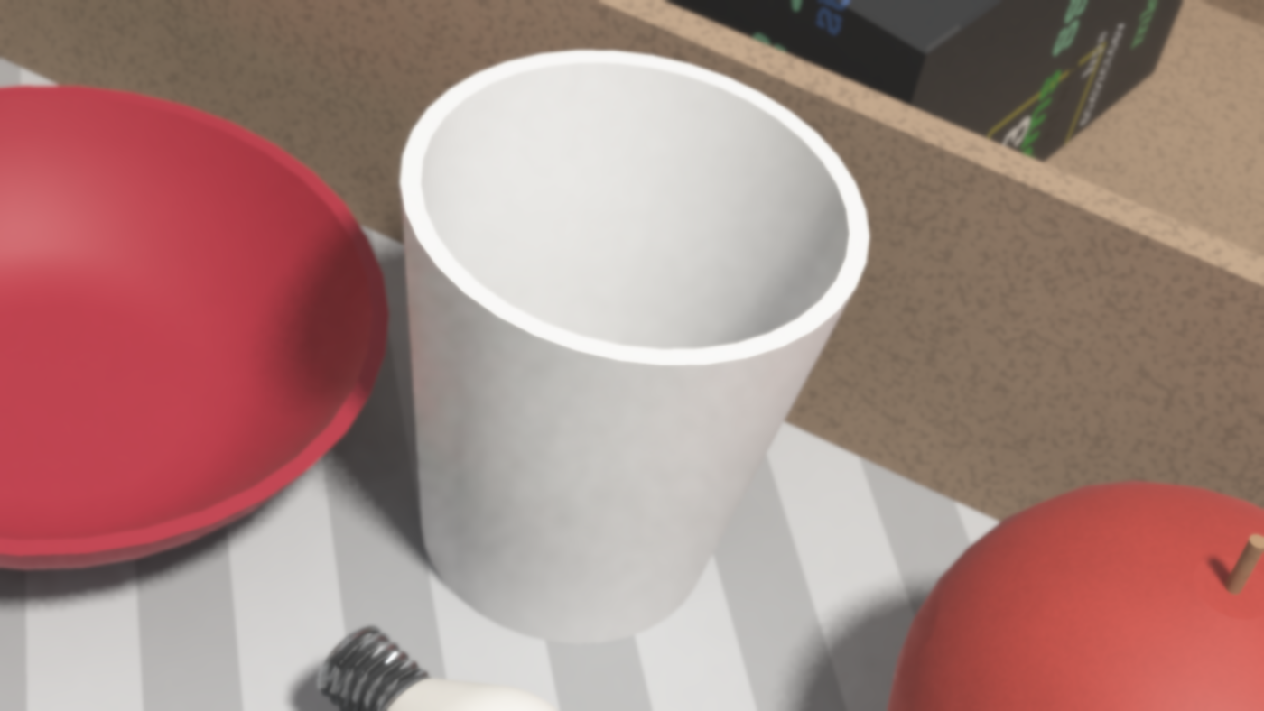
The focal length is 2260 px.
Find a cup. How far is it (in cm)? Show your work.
Location: (620, 252)
Endpoints: (624, 53), (659, 621)
Apparent size = √((659 − 624)² + (621 − 53)²) = 569 px
Real size ≈ 9.8 cm
Distance from the camera = focal length × real size / apparent size = 2260 × 9.8 / 569 = 38.9 cm
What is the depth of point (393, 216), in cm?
44.9
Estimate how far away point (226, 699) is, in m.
0.368
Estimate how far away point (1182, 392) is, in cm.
38.9
